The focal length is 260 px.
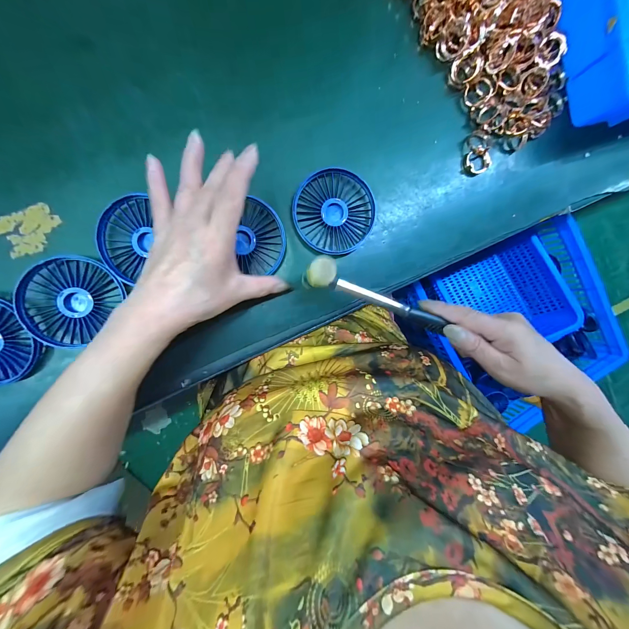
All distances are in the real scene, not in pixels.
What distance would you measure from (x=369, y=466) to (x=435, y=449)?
0.161 feet

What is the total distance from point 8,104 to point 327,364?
39.4 cm

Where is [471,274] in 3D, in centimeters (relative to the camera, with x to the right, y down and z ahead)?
(45.9, -11.6, 77.4)

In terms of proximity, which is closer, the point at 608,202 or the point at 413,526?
the point at 413,526

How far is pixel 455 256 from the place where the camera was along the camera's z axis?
31.8 cm

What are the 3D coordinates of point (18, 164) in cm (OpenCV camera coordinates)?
(-29.4, -14.9, 26.2)

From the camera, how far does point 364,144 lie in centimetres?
28.4

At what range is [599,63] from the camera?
0.266m

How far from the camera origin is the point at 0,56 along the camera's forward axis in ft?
0.818

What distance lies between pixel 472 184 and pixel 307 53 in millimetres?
229

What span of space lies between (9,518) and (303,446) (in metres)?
0.209

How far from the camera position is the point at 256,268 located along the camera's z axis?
11.25 inches

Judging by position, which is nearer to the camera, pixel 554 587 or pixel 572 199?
pixel 554 587

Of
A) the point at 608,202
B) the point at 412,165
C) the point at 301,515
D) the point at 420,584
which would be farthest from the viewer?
the point at 608,202

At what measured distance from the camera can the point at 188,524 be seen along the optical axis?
155 mm

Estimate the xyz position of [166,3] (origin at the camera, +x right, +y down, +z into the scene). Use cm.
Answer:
(-14.2, -29.6, 25.2)

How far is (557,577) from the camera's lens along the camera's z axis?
0.414 feet

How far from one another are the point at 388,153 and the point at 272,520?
1.117 feet

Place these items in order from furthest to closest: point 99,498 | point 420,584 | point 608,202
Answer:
1. point 608,202
2. point 99,498
3. point 420,584

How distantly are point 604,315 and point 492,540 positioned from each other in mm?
947

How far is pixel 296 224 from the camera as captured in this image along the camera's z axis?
28.3 cm

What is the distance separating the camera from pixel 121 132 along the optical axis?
0.261 metres
